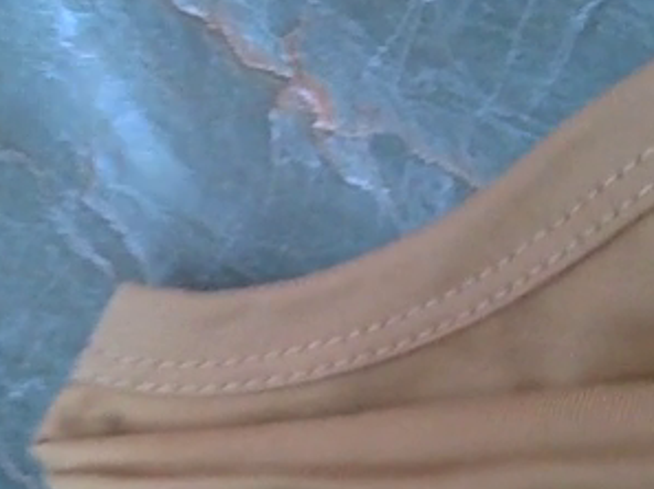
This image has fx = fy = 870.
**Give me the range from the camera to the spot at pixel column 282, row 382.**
The depth is 11 centimetres.

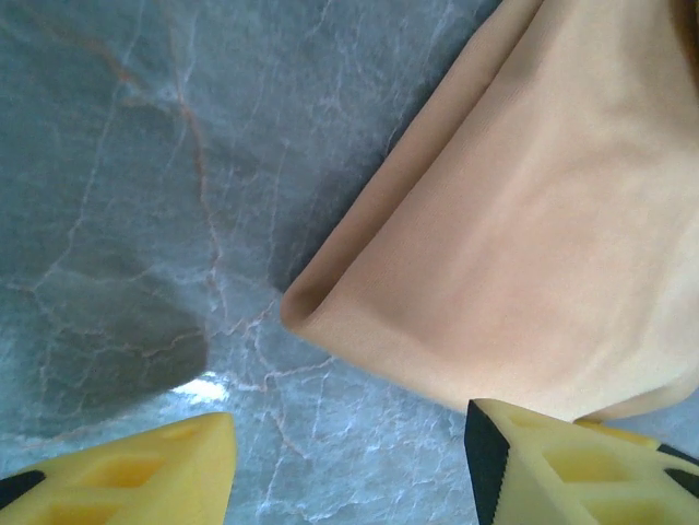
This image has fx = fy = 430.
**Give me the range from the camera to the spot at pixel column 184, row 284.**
The depth is 9 centimetres.

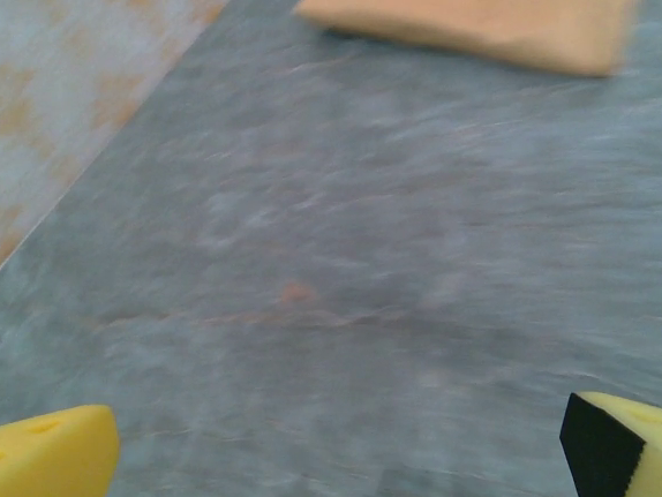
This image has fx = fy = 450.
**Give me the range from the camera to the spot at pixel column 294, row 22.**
The depth is 35 centimetres.

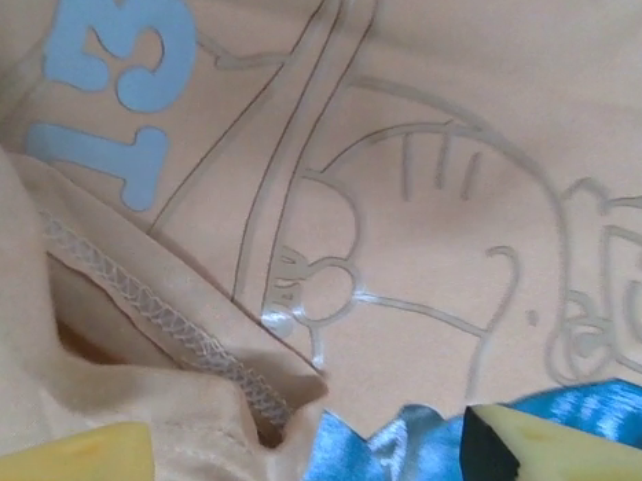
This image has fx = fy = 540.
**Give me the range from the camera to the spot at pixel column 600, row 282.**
The depth is 14 centimetres.

